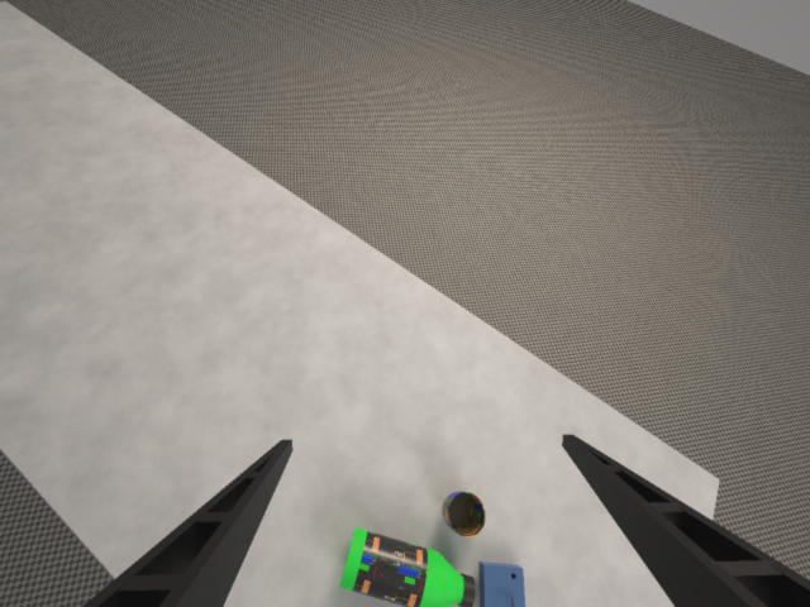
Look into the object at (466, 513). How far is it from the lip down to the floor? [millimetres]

around 41mm

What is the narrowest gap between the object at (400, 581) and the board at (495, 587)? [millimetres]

around 17mm

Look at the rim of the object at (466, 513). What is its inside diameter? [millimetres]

around 46mm

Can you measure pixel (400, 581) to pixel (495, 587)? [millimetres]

around 128mm

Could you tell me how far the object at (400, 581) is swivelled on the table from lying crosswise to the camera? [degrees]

around 14°

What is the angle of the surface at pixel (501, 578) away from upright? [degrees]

around 90°

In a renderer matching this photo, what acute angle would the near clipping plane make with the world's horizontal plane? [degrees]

around 29°

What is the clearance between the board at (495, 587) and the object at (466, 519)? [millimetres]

around 37mm

